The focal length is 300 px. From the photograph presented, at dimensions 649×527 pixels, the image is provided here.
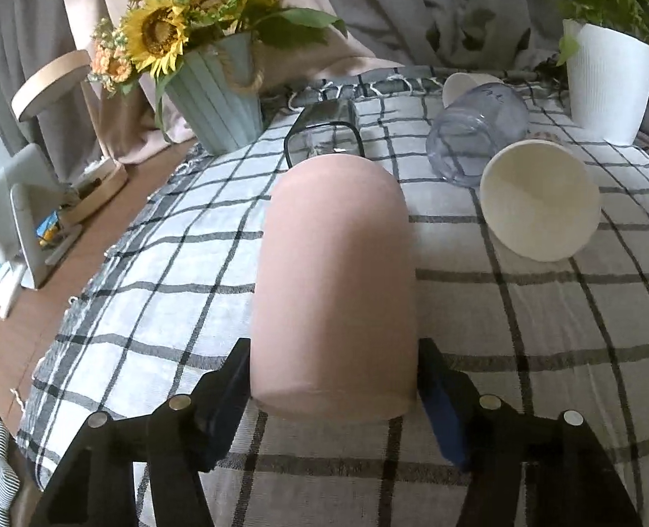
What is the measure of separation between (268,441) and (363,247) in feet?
0.311

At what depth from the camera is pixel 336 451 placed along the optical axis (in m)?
0.110

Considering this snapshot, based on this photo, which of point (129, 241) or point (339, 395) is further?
point (129, 241)

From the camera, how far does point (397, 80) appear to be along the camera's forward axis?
1.344ft

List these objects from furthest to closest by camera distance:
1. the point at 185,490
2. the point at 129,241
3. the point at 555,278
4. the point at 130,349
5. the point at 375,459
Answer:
the point at 129,241
the point at 130,349
the point at 555,278
the point at 375,459
the point at 185,490

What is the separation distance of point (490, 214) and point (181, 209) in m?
0.295

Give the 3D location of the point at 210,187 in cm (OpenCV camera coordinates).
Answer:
(-13.1, -8.7, 32.3)

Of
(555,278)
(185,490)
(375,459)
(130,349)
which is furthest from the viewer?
(130,349)

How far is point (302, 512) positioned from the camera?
0.301 feet

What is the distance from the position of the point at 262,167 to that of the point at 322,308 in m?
0.274

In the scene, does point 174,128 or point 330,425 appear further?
point 174,128

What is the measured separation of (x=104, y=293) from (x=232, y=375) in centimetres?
22.8

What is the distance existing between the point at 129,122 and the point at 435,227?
70.8 cm

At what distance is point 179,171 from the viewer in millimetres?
404

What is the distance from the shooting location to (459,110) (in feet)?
0.617

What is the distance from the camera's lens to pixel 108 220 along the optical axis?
1.241 feet

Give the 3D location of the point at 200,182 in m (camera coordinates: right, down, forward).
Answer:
(-0.153, -0.100, 0.344)

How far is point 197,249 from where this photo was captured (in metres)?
0.236

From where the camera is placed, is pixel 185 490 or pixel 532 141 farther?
pixel 532 141

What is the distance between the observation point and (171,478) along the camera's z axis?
47 mm

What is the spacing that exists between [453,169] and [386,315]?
17.4 cm

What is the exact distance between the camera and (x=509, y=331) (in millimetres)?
127

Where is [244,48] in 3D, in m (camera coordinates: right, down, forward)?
(-0.106, -0.280, 0.314)
